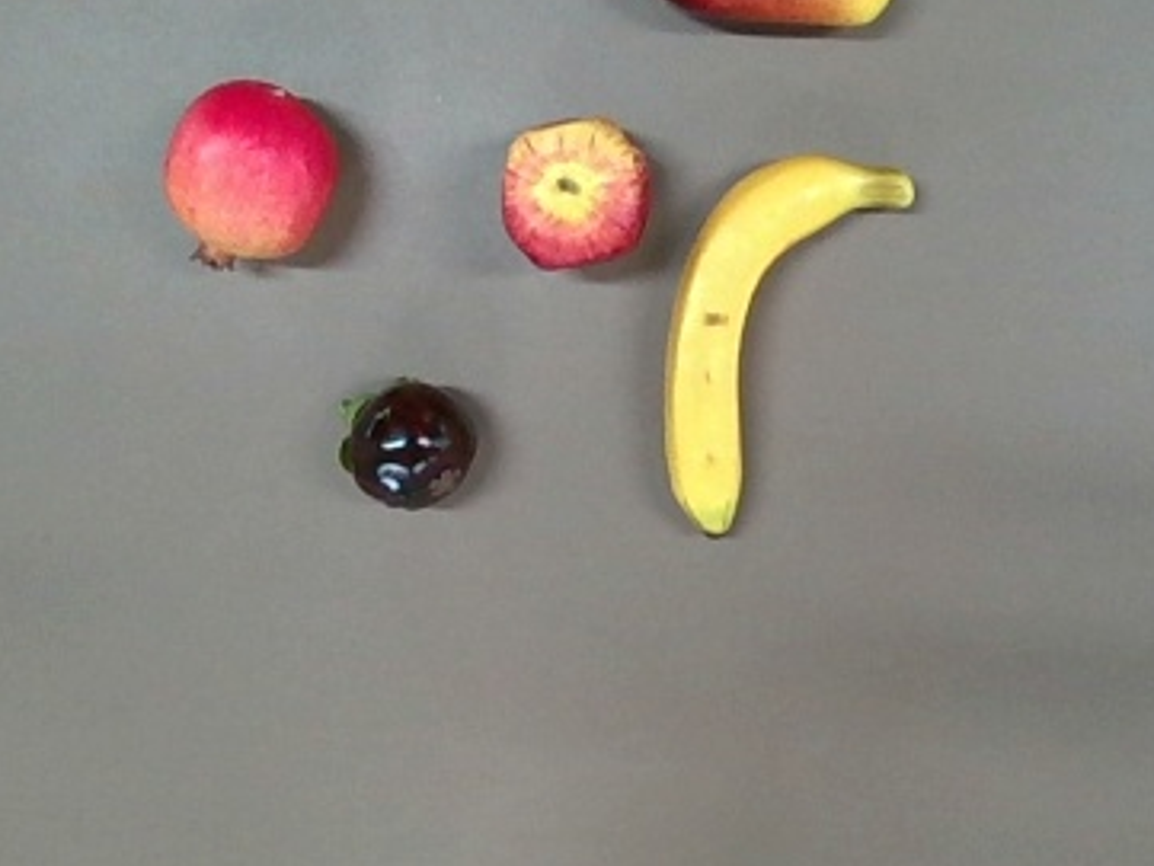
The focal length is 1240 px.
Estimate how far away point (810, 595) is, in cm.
63.3
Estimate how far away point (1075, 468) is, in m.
0.613
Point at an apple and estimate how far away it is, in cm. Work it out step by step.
Pixel: (577, 177)
Endpoints: (503, 193), (650, 193)
Size in pixels = 650 - 503 = 147 px
Real size ~ 6.4 cm
Distance from the camera = focal length * real size / size in pixels = 1240 * 6.4 / 147 = 54.0 cm
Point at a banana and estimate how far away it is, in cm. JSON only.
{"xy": [791, 199], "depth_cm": 56.3}
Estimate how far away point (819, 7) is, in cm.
54.1
